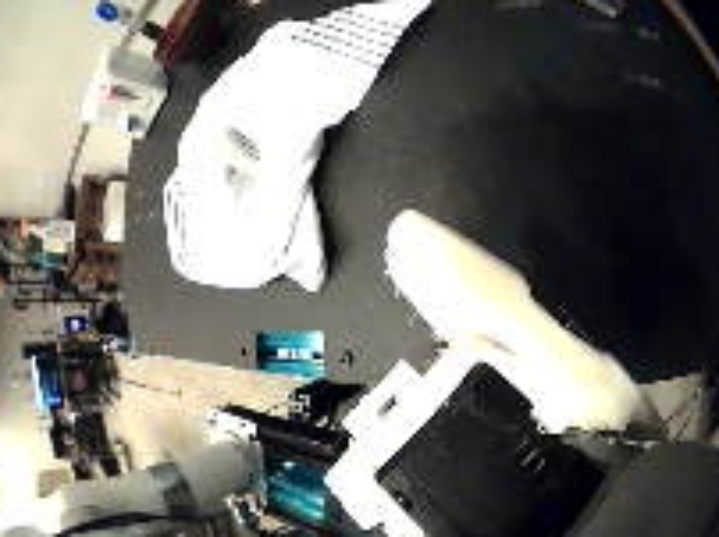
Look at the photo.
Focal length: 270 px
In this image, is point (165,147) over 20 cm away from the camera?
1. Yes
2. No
1. Yes
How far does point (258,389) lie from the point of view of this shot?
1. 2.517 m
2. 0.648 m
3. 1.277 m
3. 1.277 m
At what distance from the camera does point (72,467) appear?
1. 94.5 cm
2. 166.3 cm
2. 166.3 cm
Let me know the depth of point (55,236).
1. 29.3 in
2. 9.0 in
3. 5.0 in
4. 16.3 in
1. 29.3 in
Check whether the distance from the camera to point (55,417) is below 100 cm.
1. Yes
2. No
2. No
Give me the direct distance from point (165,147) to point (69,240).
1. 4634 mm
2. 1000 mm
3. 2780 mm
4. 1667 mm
2. 1000 mm
